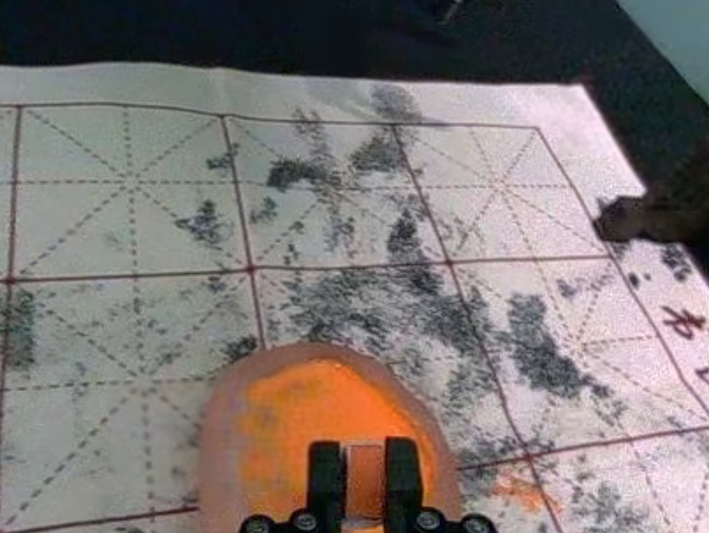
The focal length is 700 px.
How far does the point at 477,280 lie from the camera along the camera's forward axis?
13.26 inches

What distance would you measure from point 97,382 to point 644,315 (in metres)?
0.259

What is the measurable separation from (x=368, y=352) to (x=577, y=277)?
0.416 ft

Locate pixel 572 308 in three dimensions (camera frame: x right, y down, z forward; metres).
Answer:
(0.106, 0.020, 0.342)

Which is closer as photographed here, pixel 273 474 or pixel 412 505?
pixel 412 505

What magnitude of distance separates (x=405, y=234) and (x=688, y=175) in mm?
147

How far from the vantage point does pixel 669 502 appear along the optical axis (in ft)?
0.945

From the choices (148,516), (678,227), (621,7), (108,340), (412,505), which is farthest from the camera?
(621,7)

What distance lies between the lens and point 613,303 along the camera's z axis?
13.82 inches

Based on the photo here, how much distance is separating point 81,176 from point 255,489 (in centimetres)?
16.6

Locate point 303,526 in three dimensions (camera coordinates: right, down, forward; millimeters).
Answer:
(-11, 54, 145)

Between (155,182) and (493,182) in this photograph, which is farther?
(493,182)

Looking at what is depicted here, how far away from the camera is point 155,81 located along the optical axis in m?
0.361

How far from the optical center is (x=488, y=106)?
427 mm

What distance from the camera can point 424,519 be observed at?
150 millimetres

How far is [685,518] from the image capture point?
286 mm

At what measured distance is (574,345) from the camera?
32.8 centimetres

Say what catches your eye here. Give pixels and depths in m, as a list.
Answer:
- block [366,484]: 0.164 m
- dish [231,437]: 0.245 m
